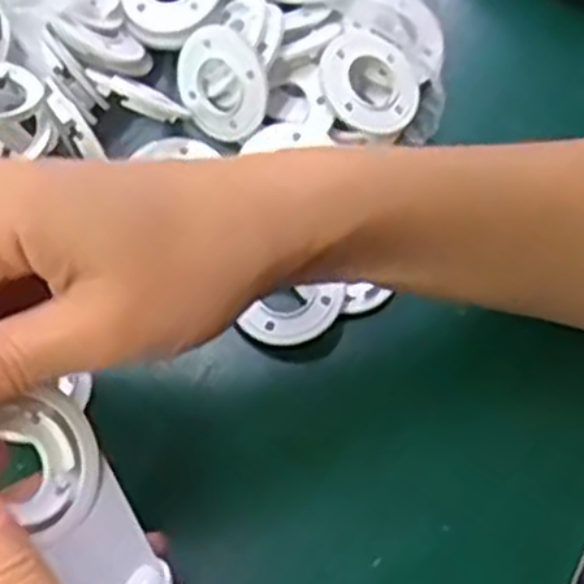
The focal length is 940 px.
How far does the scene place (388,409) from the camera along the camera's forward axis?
1.302 ft

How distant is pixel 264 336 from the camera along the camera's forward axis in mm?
360

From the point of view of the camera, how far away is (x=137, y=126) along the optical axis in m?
0.405

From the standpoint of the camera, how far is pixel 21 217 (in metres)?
0.243

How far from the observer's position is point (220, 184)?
26.6cm

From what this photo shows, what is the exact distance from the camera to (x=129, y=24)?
1.357 ft

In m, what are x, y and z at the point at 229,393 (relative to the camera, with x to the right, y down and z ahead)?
(-0.027, 0.044, 0.403)

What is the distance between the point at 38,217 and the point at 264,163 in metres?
0.068

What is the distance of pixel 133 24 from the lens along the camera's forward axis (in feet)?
1.357

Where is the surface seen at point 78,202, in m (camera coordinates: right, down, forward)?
(-0.056, -0.023, 0.249)

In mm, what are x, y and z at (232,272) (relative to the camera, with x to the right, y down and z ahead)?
(-17, -5, 257)

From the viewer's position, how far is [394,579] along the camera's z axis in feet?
1.037

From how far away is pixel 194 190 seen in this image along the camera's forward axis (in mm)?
260

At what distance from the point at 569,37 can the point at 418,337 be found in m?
0.174
